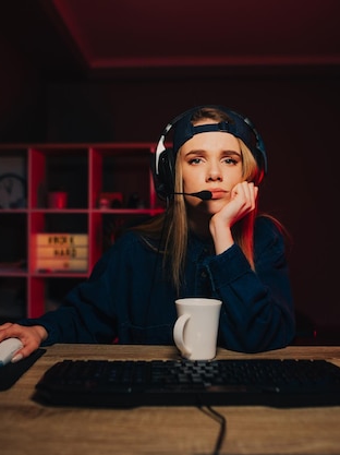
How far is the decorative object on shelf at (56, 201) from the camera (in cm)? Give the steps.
Edge pixels: (47, 199), (67, 199)
Real size ≈ 13.4 cm
Size in pixels = 67 - 47 = 20 px
Focal length ≈ 510 px
Distance = focal length × real size / size in pixels = 510 × 13.4 / 20 = 341.7 cm
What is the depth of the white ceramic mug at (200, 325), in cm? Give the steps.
Edge pixels: (197, 297), (197, 361)
Real size ≈ 11.5 cm
Size in pixels = 361 - 297 = 64 px
Distance = focal length × real size / size in pixels = 510 × 11.5 / 64 = 91.6 cm
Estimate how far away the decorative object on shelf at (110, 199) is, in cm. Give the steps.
Edge pixels: (98, 200), (123, 200)
Real size ≈ 16.4 cm
Size in pixels = 123 - 98 = 25 px
Distance = focal length × real size / size in pixels = 510 × 16.4 / 25 = 334.6 cm
